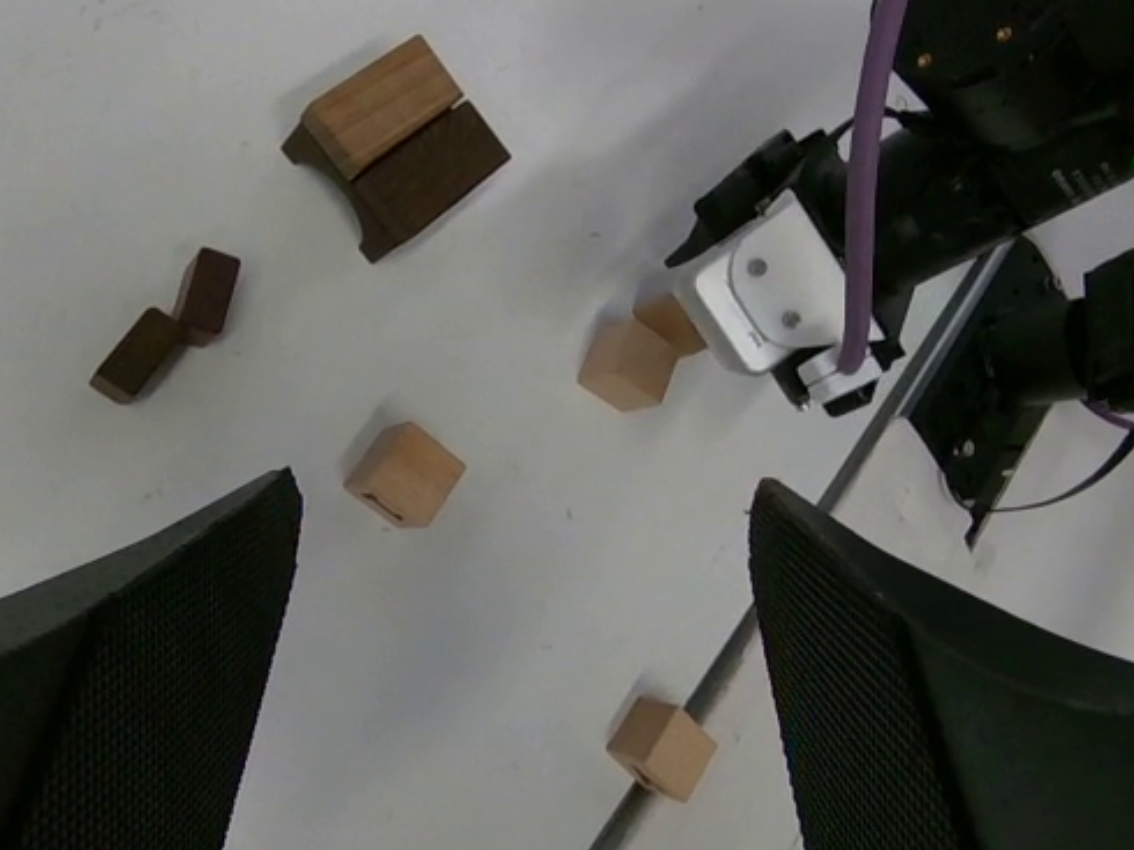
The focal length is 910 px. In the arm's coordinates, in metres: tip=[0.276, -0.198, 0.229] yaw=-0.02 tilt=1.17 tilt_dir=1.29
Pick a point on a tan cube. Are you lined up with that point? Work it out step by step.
Tan cube: pixel (406, 475)
Spot straight below the gripper: (234, 535)
Error right in the image: about 0.056 m
Error up in the image: about 0.023 m
Image right, in the arm's axes = (cos(yaw), sin(yaw)) = (cos(-0.02), sin(-0.02)) = (1.000, -0.020)
Image up, in the arm's axes = (-sin(yaw), cos(yaw)) = (0.020, 1.000)
Move = error right * image right + error up * image up = 0.056 * (1.000, -0.020) + 0.023 * (0.020, 1.000) = (0.056, 0.022) m
Target = tip + move = (0.276, -0.198) + (0.056, 0.022) = (0.332, -0.176) m
Length of the move = sqrt(0.056^2 + 0.022^2) = 0.060 m
Lined up (within 0.02 m)? 0.060 >= 0.02, so no
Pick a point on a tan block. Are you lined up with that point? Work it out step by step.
Tan block: pixel (628, 371)
Spot straight below the gripper: (234, 535)
Error right in the image: about 0.160 m
Error up in the image: about 0.076 m
Image right, in the arm's axes = (cos(yaw), sin(yaw)) = (cos(-0.02), sin(-0.02)) = (1.000, -0.020)
Image up, in the arm's axes = (-sin(yaw), cos(yaw)) = (0.020, 1.000)
Move = error right * image right + error up * image up = 0.160 * (1.000, -0.020) + 0.076 * (0.020, 1.000) = (0.162, 0.073) m
Target = tip + move = (0.276, -0.198) + (0.162, 0.073) = (0.438, -0.125) m
Length of the move = sqrt(0.162^2 + 0.073^2) = 0.178 m
Lined up (within 0.02 m)? 0.178 >= 0.02, so no
